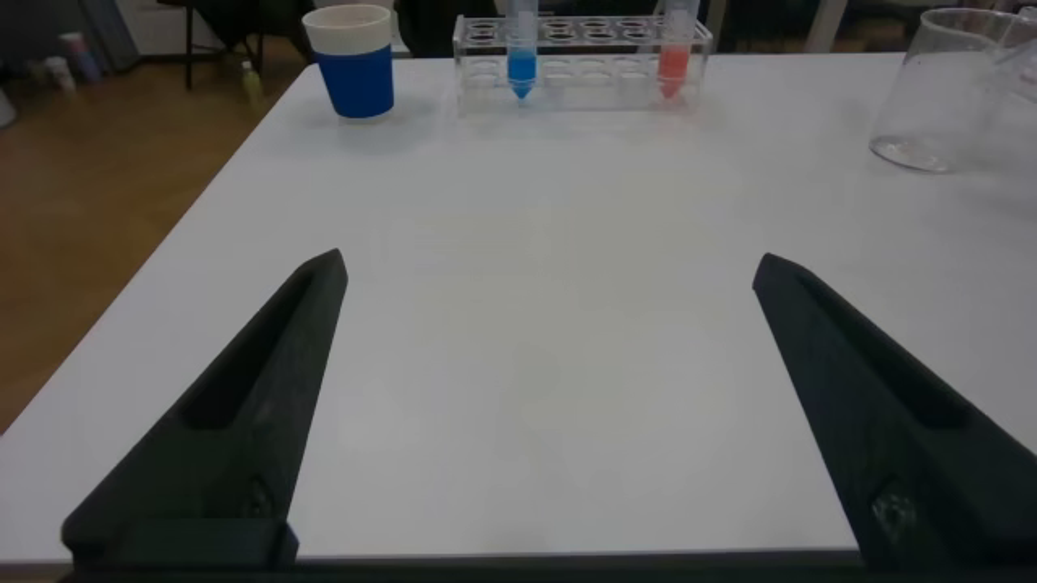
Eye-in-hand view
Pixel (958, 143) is 30 mm above the table.
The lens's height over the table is 223 mm.
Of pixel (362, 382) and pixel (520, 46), pixel (520, 46) is higher.
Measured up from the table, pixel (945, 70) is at 81 mm.
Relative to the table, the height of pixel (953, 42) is 99 mm.
